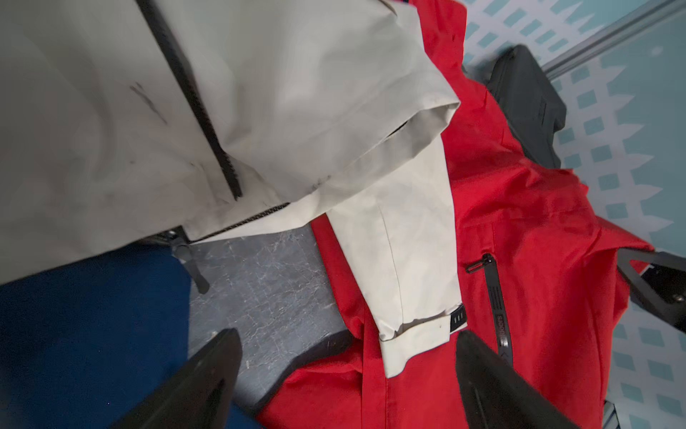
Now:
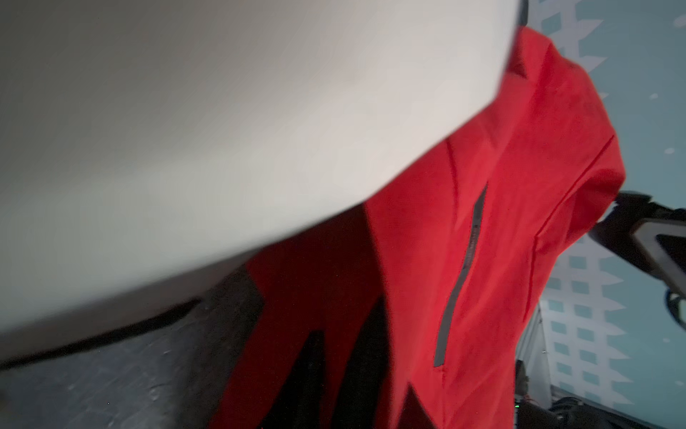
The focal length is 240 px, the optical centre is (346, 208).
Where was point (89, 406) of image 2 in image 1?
[248, 314]
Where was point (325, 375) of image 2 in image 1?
moved
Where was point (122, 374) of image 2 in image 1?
[261, 305]
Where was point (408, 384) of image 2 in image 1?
moved
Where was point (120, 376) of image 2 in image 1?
[260, 305]
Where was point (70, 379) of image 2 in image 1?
[245, 298]
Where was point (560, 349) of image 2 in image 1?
out of view
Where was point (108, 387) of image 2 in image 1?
[256, 308]
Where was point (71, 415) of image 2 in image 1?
[242, 314]
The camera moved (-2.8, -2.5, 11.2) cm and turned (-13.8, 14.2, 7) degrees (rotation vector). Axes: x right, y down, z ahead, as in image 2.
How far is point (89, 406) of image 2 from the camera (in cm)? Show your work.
Match in image 1: (248, 314)
Lens distortion: small, but non-square pixels can throw off triangulation
Depth by eye ≈ 10.2 cm
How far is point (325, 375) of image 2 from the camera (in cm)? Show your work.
Match in image 1: it moved, so can't triangulate
Depth by eye ≈ 7.3 cm
